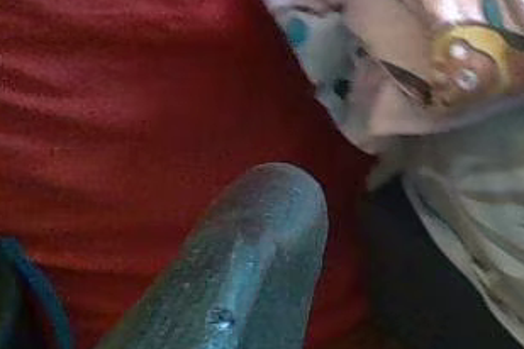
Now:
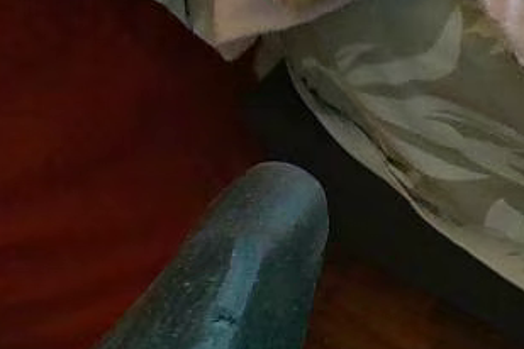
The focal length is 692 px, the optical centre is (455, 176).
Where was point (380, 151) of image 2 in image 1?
[468, 252]
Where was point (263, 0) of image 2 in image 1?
[411, 110]
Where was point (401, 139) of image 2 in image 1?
[488, 239]
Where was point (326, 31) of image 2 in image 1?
[447, 145]
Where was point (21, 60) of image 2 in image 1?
[210, 134]
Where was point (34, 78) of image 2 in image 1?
[214, 150]
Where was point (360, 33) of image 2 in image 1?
[474, 148]
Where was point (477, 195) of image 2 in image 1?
out of view
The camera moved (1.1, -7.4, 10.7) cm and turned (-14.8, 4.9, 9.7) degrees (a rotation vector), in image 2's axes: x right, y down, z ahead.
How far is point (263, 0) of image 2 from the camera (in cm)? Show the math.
Same point in image 1: (411, 110)
Lens distortion: small
With the camera's turn undone = (411, 110) rotated by (14.8, -4.9, -9.7) degrees = (319, -66)
Shift in y = -66 - 0 = -66 px
Pixels from centre = -66 - 176 = -242 px
Depth = (focal length · move down - pixels from centre · move ahead) / shift = (692 · (-7.4) - (-242) · 10.7) / (-66) = (-5120.8 - (-2589.4)) / (-66) = -2531.4 / (-66) = 38.4 cm
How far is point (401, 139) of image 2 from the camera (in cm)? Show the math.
Same point in image 1: (488, 239)
Lens distortion: small
With the camera's turn undone = (488, 239) rotated by (14.8, -4.9, -9.7) degrees = (424, 58)
Shift in y = 58 - 139 = -81 px
Pixels from centre = 58 - 176 = -118 px
Depth = (focal length · move down - pixels from centre · move ahead) / shift = (692 · (-7.4) - (-118) · 10.7) / (-81) = (-5120.8 - (-1262.6)) / (-81) = -3858.2 / (-81) = 47.6 cm
